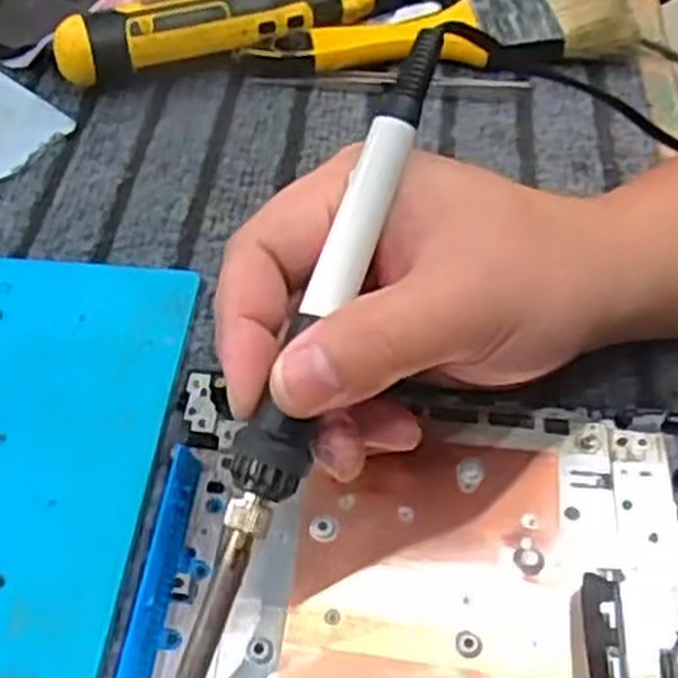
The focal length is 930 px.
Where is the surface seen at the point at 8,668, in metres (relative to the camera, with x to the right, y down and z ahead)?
(-0.096, 0.095, 0.274)

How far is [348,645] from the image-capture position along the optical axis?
27.8cm

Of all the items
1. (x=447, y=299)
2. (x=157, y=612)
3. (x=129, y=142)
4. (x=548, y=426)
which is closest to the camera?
(x=447, y=299)

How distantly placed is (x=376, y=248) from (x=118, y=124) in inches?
8.61

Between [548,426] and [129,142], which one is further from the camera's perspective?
[129,142]

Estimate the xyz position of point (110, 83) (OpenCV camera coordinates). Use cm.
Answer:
(-11.3, -12.7, 44.5)

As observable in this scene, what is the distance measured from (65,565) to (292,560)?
71mm

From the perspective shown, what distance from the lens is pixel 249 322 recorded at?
26.1cm

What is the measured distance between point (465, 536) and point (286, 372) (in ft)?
0.302

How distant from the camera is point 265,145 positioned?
429 millimetres

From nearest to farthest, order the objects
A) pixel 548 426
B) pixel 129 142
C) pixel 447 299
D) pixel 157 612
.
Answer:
1. pixel 447 299
2. pixel 157 612
3. pixel 548 426
4. pixel 129 142

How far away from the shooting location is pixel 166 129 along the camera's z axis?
438mm

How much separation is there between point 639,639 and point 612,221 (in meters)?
0.124

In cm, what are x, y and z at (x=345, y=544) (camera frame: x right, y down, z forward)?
(0.1, 6.3, 29.7)

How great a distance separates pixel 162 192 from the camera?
0.409 m

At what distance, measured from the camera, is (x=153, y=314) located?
0.359 metres

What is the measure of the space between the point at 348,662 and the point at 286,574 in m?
0.031

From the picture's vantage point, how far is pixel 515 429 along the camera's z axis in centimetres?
32.3

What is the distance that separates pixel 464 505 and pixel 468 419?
3.3cm

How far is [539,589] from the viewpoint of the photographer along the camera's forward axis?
0.289m

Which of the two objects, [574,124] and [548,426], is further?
[574,124]

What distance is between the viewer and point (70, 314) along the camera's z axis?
0.357 m
